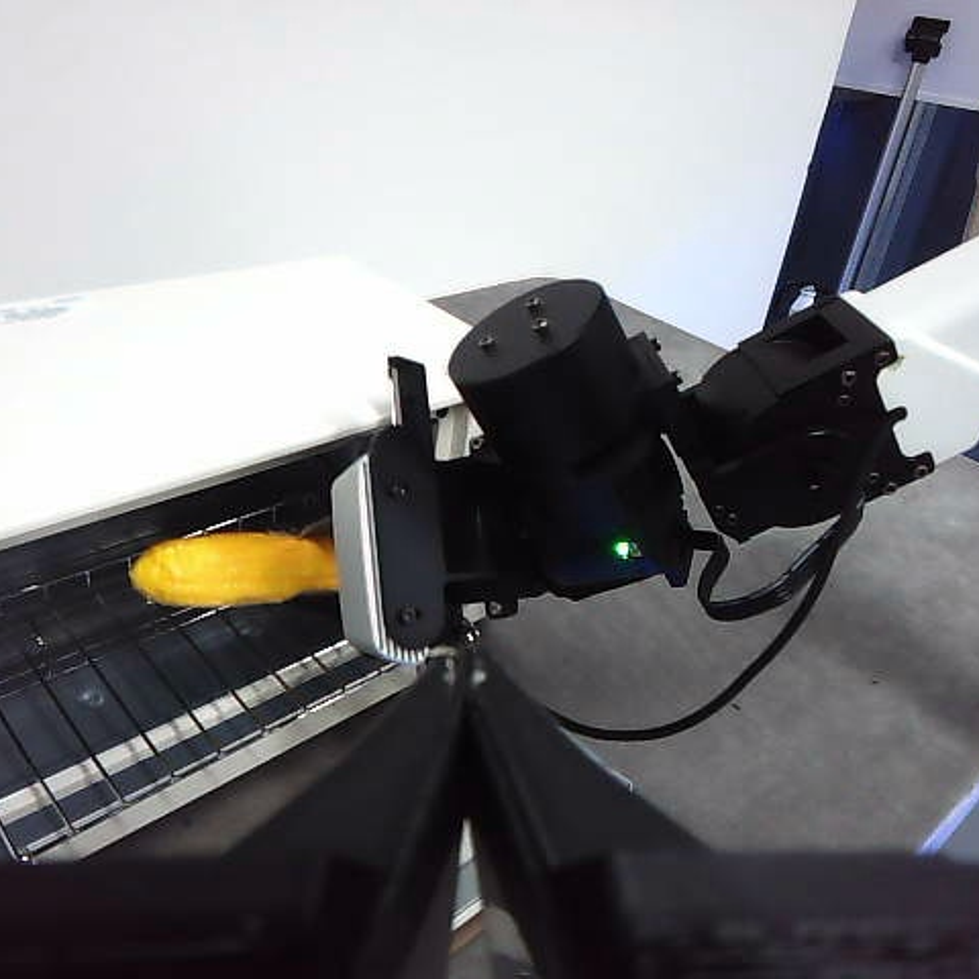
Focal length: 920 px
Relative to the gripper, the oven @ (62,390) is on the left.
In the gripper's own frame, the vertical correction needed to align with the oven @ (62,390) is 34 mm down.
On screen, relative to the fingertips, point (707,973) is lower.
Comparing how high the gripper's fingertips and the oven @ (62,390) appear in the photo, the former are lower.
